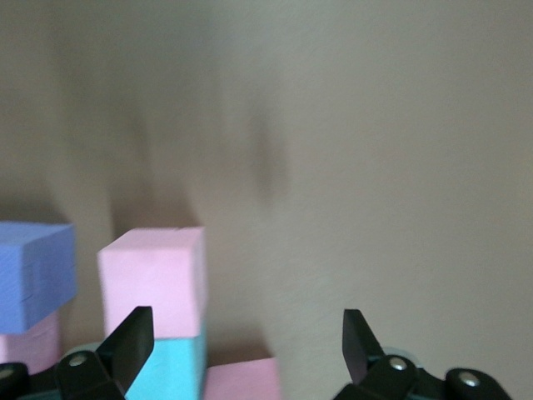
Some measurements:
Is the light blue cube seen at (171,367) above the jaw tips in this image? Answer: no
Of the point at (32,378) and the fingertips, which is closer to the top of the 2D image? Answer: the fingertips
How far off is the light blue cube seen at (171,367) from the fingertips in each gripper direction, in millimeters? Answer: left: 56 millimetres / down: 52 millimetres / forward: 46 millimetres
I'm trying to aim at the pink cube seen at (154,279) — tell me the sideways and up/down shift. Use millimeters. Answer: left: 64 millimetres / up: 10 millimetres
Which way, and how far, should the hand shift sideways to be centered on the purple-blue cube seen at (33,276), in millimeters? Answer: left: 145 millimetres
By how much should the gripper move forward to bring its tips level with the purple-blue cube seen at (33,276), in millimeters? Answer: 48 millimetres
